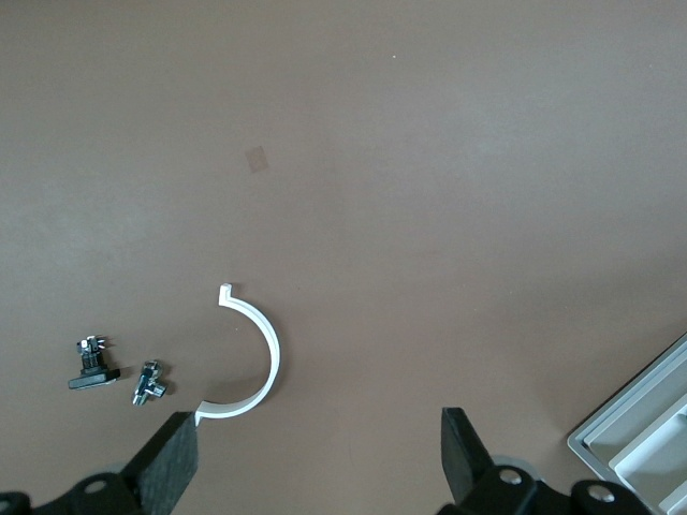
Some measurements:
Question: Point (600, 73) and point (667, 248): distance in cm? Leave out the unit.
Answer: 24.3

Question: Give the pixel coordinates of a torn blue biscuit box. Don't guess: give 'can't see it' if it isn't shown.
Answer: can't see it

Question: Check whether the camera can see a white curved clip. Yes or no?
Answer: Yes

